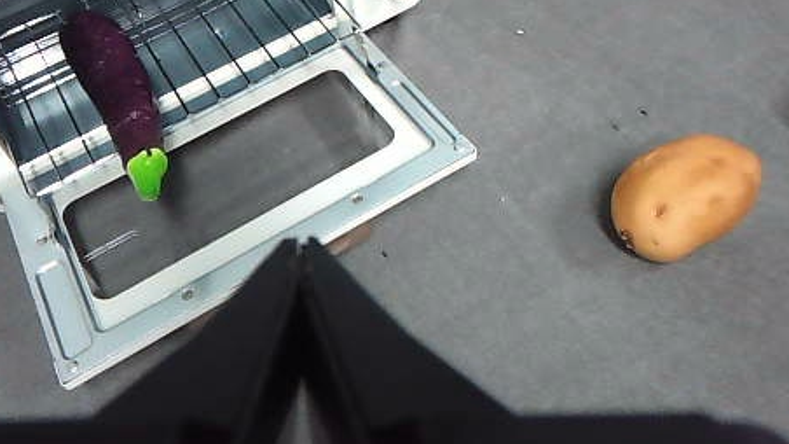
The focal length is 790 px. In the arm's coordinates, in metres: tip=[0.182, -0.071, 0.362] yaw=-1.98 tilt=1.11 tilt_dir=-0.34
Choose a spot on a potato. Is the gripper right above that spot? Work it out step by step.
Potato: at (686, 198)
Where the gripper would land: below the image
Gap right in the image ≈ 0.179 m
Gap up in the image ≈ 0.211 m
Image right, in the arm's axes = (cos(yaw), sin(yaw)) = (cos(-1.98), sin(-1.98)) = (-0.398, -0.917)
Image up, in the arm's axes = (-sin(yaw), cos(yaw)) = (0.917, -0.398)
Move = gap right · image right + gap up · image up = 0.179 · (-0.398, -0.917) + 0.211 · (0.917, -0.398) = (0.122, -0.248) m
Goal = tip + move = (0.182, -0.071) + (0.122, -0.248) = (0.304, -0.319) m
Distance to move = √(0.122² + (-0.248)²) = 0.276 m
Lined up (within 0.02 m)? 0.276 ≥ 0.02, so no
